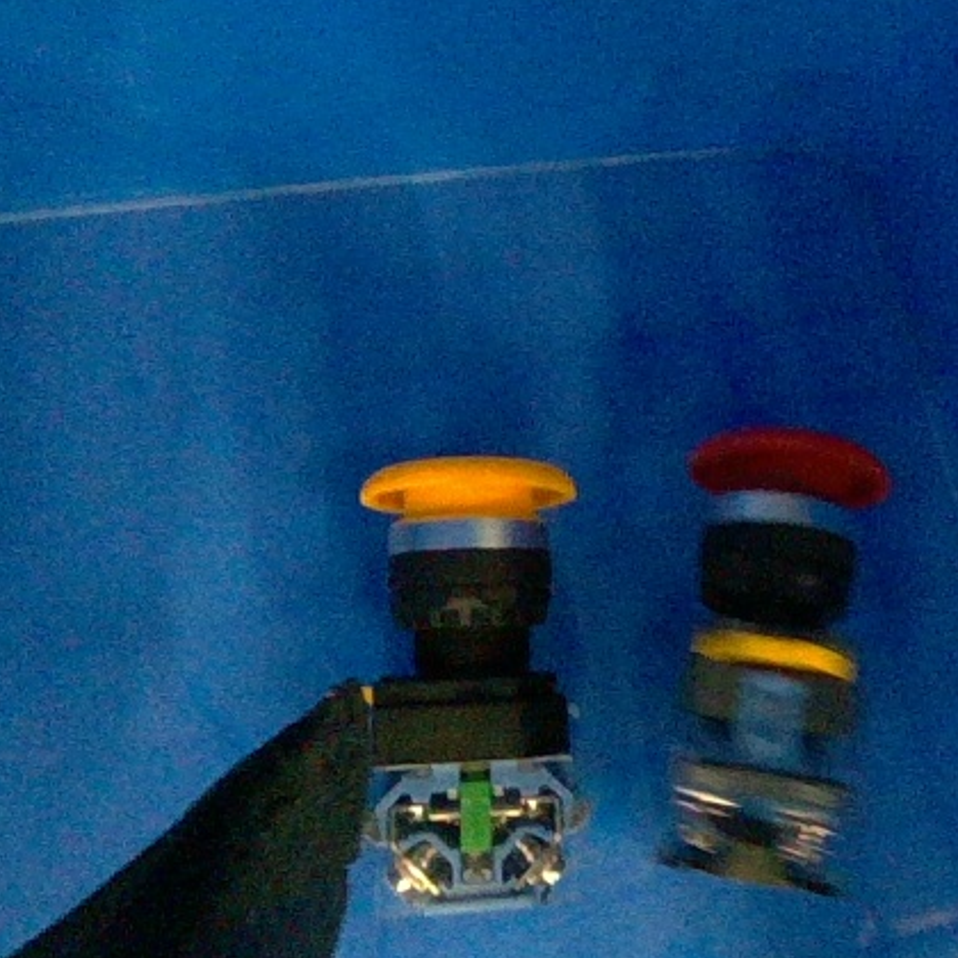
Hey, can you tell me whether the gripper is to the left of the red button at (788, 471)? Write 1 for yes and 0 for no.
1
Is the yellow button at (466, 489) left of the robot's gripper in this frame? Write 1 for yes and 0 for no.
1
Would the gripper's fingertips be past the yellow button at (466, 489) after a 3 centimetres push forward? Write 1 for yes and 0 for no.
0
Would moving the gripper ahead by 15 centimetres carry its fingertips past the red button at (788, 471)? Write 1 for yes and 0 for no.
1
